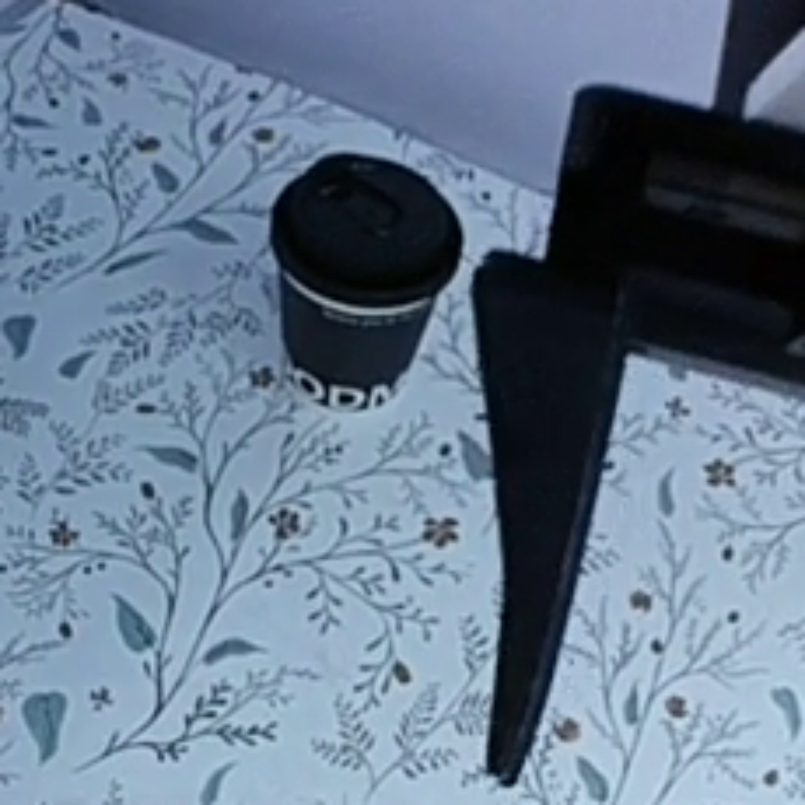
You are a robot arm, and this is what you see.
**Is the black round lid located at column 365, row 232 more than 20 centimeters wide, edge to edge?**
nope

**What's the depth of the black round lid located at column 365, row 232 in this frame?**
524 millimeters

